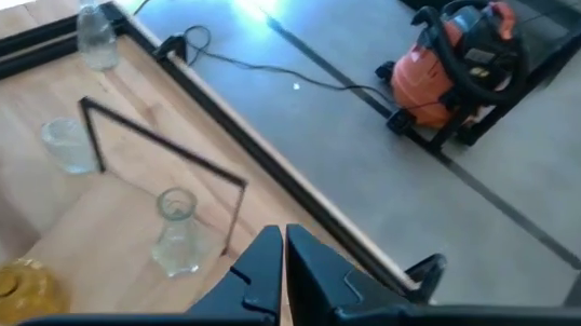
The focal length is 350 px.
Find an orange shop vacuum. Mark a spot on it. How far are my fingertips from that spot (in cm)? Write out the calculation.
Where the fingertips would meet: at (284, 238), depth ≈ 10.9 cm
Orange shop vacuum: at (460, 72), depth ≈ 150.5 cm
Ahead = object depth − fingertip depth = 150.5 − 10.9 = 139.6 cm
Right of the fingertips ≈ 89.9 cm
Down from the fingertips ≈ -47.9 cm
Distance = √(ahead² + right² + down²) = √(139.6² + 89.9² + (-47.9)²) = 172.8 cm
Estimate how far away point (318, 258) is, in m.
0.08
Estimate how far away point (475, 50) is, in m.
1.50
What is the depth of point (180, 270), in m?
0.42
